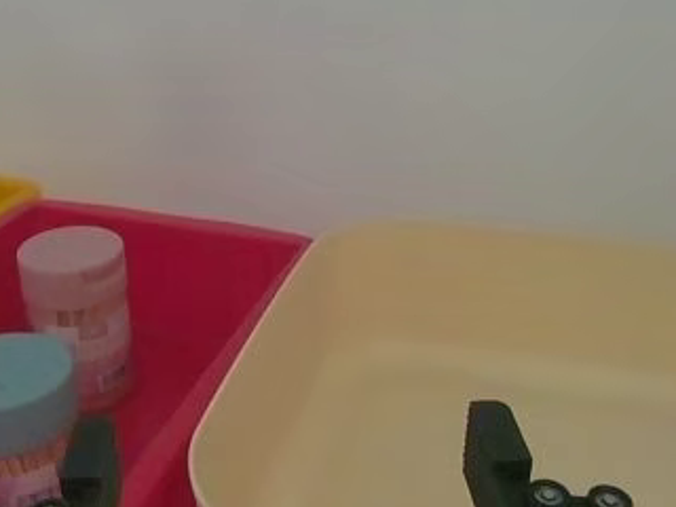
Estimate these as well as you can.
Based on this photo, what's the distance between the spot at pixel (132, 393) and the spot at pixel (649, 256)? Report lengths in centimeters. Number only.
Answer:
26.6
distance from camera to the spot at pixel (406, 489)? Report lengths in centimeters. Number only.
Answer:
36.7
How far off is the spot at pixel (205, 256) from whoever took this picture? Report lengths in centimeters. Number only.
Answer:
43.8
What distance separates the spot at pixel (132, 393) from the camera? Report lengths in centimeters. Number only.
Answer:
41.4
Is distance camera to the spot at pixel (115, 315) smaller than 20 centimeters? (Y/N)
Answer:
N
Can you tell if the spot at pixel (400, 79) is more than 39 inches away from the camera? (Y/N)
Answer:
N
